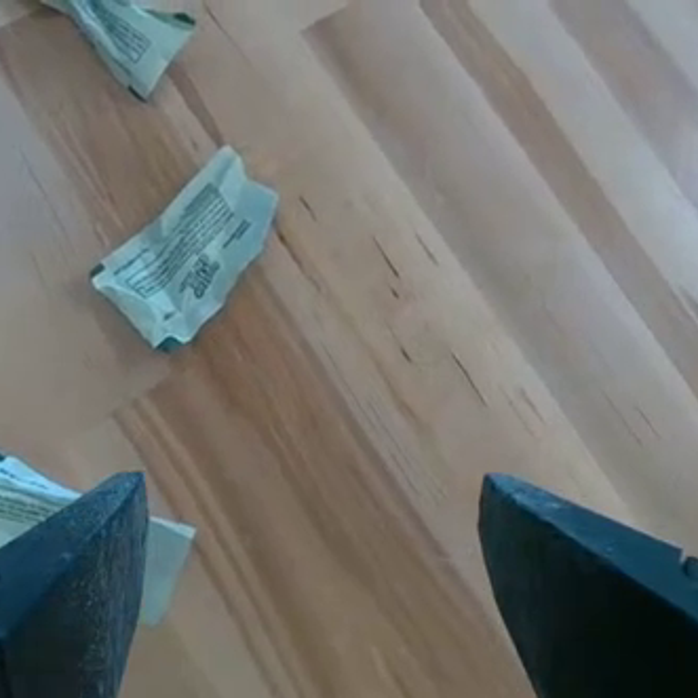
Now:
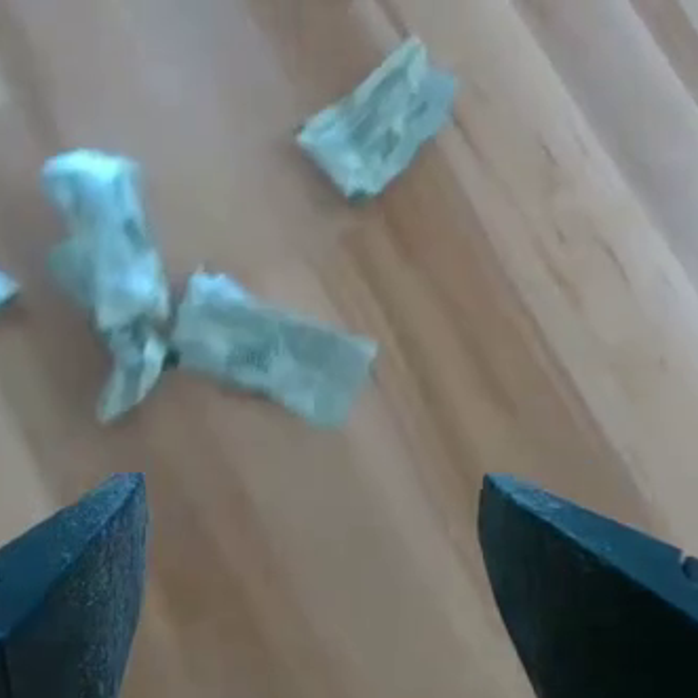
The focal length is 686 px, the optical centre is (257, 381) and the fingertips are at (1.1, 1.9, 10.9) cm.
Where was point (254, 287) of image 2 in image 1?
[49, 466]
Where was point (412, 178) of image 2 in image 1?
[232, 312]
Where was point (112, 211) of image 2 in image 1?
out of view
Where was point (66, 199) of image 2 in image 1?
out of view
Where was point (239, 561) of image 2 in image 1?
out of view
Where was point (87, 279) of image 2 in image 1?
out of view
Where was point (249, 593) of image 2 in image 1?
out of view
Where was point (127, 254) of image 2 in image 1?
out of view
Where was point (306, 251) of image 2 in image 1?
[110, 415]
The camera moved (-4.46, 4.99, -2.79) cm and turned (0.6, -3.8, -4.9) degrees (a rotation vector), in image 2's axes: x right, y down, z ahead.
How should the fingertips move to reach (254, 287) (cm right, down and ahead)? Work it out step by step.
Match in image 1: (49, 466)
Lens distortion: small
Without the rotation = (49, 466) rotated by (-0.6, 3.8, 4.9) degrees = (91, 456)
Shift in y = 456 − 287 = 169 px
Pixels from centre = 456 − 381 = 75 px
Depth = (focal length × move down − pixels from centre × move ahead) / shift = (686 × 4.99 − 75 × (-2.79)) / 169 = (3423.14 − (-209.25)) / 169 = 3632.39 / 169 = 21.5 cm
Right of the camera = (x − centre x) × depth / focal length = (254 − 257) × 21.5 / 686 = -0.1 cm
Down from the camera = (y − centre y) × depth / focal length = (287 − 381) × 21.5 / 686 = -2.9 cm
Offset = (right, down, depth) − fingertips = (-0.1, -2.9, 21.5) − (1.1, 1.9, 10.9) = (-1.2, -4.8, 10.6) cm
Is that point where the fingertips would close? no
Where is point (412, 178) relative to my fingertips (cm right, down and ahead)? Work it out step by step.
Match in image 1: (232, 312)
Lens distortion: small
Without the rotation = (232, 312) rotated by (-0.6, 3.8, 4.9) degrees = (283, 319)
Shift in y = 319 − 178 = 141 px
Pixels from centre = 319 − 381 = -62 px
Depth = (focal length × move down − pixels from centre × move ahead) / shift = (686 × 4.99 − (-62) × (-2.79)) / 141 = (3423.14 − 172.98) / 141 = 3250.16 / 141 = 23.1 cm
Right of the camera = (x − centre x) × depth / focal length = (412 − 257) × 23.1 / 686 = 5.2 cm
Down from the camera = (y − centre y) × depth / focal length = (178 − 381) × 23.1 / 686 = -6.8 cm
Offset = (right, down, depth) − fingertips = (5.2, -6.8, 23.1) − (1.1, 1.9, 10.9) = (4.1, -8.7, 12.2) cm
Is that point where the fingertips would close? no
